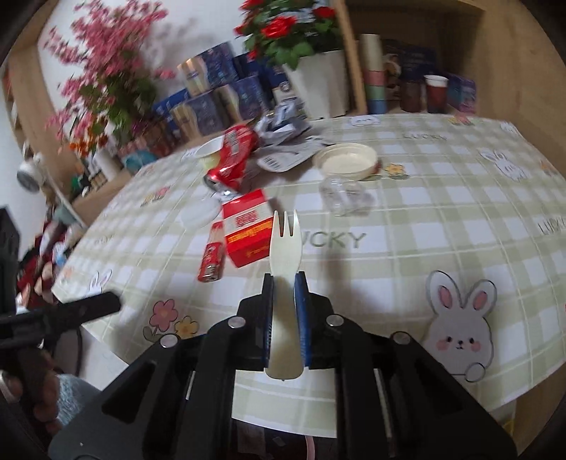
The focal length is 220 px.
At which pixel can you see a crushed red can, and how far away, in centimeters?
(232,159), 28.3 centimeters

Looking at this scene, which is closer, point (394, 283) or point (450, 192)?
point (394, 283)

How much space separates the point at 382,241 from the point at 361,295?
6.2 cm

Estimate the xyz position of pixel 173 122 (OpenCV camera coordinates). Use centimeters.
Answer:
(-48.7, -46.0, 79.9)

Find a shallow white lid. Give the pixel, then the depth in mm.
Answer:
(346,160), 307 mm

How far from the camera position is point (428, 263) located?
0.529 feet

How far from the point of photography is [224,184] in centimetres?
28.1

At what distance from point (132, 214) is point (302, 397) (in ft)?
1.532

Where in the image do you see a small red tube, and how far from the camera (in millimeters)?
(213, 260), 222 millimeters

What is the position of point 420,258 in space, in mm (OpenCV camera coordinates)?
(123, 28, 167)

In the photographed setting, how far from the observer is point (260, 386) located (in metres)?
0.129

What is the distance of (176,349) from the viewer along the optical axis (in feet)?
0.196

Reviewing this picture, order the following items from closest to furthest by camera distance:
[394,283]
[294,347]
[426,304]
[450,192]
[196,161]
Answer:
[294,347]
[426,304]
[394,283]
[450,192]
[196,161]

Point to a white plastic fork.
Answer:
[285, 243]

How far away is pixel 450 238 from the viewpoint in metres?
0.169

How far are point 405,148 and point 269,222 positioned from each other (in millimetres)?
261

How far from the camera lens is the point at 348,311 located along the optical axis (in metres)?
0.156

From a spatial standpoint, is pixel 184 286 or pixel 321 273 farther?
pixel 184 286

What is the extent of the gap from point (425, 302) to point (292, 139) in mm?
354

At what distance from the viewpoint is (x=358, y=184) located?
0.738 feet

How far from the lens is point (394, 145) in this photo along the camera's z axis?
311 millimetres
